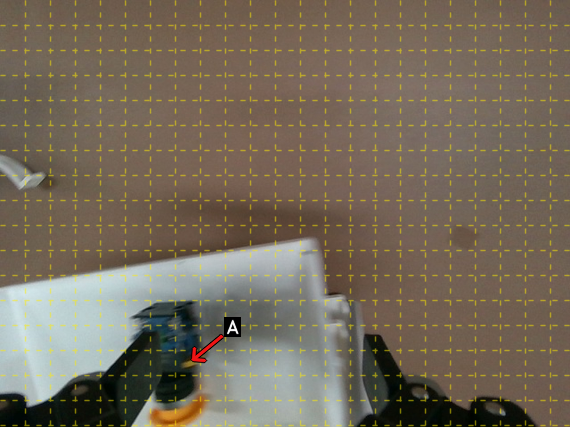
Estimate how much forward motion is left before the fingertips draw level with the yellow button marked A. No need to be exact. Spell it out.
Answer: Three inches.
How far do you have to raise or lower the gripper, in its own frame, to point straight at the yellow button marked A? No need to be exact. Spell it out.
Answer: Two inches down.
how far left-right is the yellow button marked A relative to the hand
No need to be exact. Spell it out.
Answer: Two inches to the left.
